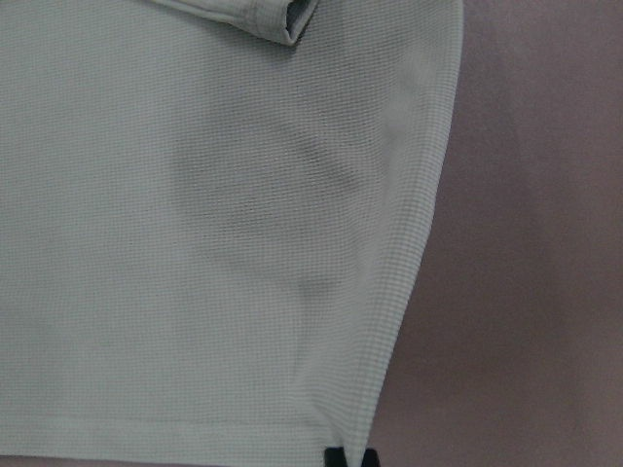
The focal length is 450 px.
Q: Find the depth of pixel [429, 129]. No need to be exact.
A: 203 millimetres.
Q: How much distance separates the camera from pixel [575, 177]? No need to be exact.
A: 208 millimetres.
Q: So how far away from us is pixel [523, 61] in this picture? No need to be exact.
A: 215 millimetres.
Q: how far pixel [429, 129] from pixel [18, 350]
No need to be exact.
A: 250 millimetres.
Q: what depth is pixel [18, 350] at
No need to be exact.
A: 252 millimetres.
